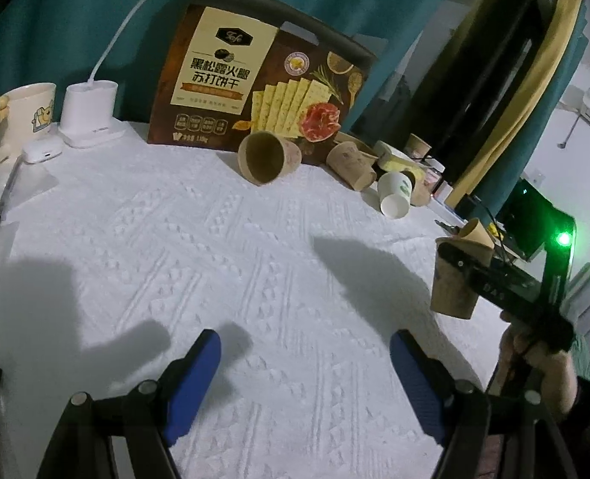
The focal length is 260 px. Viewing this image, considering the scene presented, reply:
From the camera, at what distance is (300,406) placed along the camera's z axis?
15.1 cm

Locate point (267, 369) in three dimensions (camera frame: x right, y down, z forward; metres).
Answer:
(-0.020, 0.088, 0.163)

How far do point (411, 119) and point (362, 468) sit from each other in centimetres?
142.3

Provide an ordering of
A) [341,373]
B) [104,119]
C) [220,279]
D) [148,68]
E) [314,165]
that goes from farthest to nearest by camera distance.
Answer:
[314,165]
[148,68]
[104,119]
[220,279]
[341,373]

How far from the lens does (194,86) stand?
0.997 ft

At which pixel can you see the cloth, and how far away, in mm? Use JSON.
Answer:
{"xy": [243, 249], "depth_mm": 247}

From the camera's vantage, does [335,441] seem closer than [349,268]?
Yes

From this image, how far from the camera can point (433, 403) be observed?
6.5cm

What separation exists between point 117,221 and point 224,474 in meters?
0.22

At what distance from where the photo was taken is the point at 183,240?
0.729 feet

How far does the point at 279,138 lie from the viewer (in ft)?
1.07

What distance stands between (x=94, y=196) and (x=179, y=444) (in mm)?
235

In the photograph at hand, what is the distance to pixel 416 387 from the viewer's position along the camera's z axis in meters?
0.08

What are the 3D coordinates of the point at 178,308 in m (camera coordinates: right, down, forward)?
(-0.084, 0.048, 0.170)

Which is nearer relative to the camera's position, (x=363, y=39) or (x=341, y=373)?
(x=341, y=373)

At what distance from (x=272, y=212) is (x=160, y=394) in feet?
0.87

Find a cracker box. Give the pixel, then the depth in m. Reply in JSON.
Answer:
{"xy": [260, 78], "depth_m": 0.337}

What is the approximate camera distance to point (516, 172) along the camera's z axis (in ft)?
2.82

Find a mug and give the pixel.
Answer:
(21, 116)

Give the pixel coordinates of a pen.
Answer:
(6, 193)

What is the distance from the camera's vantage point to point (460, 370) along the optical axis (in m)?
0.24
